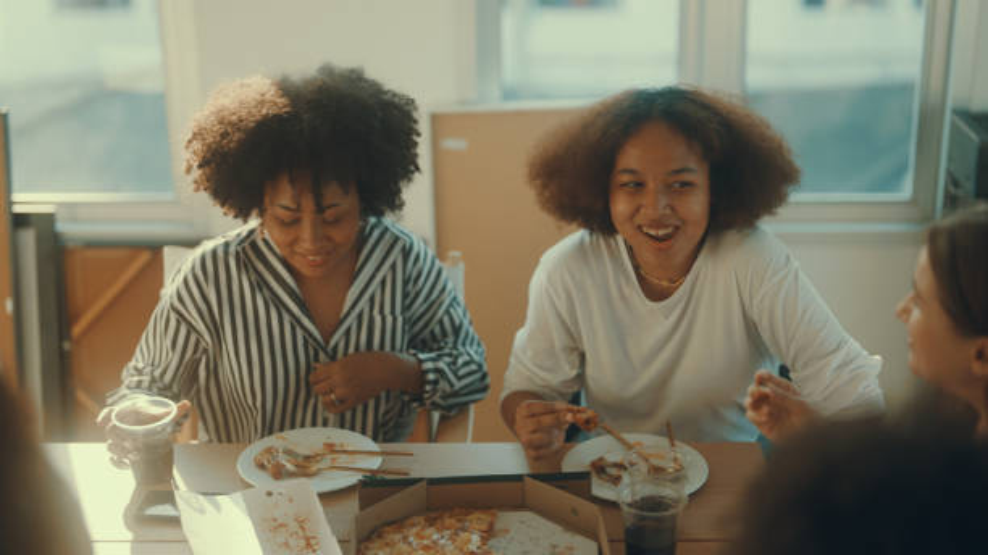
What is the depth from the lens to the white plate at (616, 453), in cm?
154.4
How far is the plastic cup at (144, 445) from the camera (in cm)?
147.6
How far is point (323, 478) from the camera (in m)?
1.546
